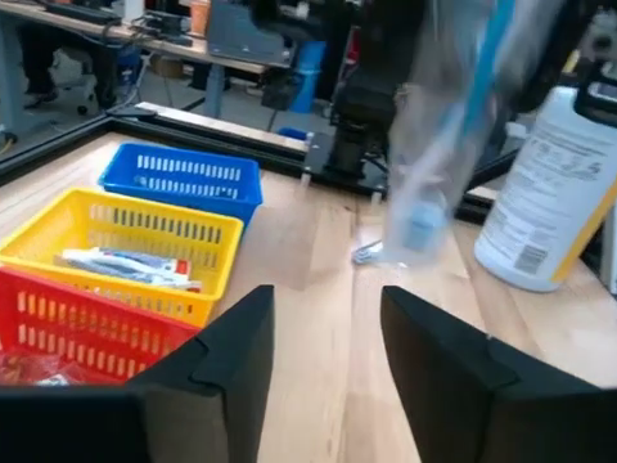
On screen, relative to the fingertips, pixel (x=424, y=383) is lower.
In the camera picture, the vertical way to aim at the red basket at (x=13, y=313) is down.
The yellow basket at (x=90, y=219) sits 33 cm from the gripper's fingertips.
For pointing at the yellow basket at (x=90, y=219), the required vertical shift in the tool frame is down.
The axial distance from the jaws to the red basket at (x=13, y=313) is 13 cm.
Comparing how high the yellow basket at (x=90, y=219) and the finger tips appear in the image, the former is higher.
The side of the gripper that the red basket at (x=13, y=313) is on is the left.
